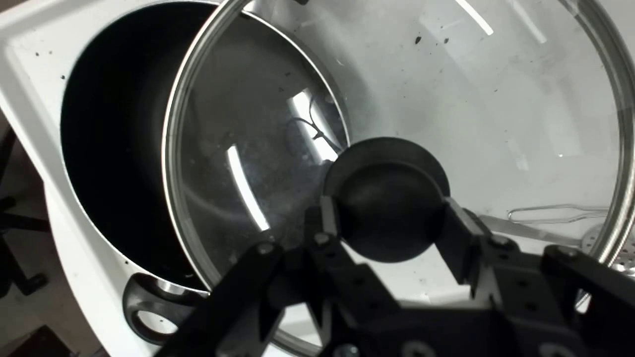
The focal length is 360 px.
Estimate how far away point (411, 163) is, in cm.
16.4
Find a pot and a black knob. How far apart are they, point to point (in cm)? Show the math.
Pot: pixel (119, 149), depth ≈ 37.7 cm
Black knob: pixel (389, 198), depth ≈ 15.8 cm
Gap in the image plane ≈ 23.9 cm
Depth gap = 37.7 − 15.8 = 21.9 cm
Total distance = √(gap in the image plane² + depth gap²) = √(23.9² + 21.9²) = 32.4 cm
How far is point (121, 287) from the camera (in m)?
0.486
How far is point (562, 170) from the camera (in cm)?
36.5
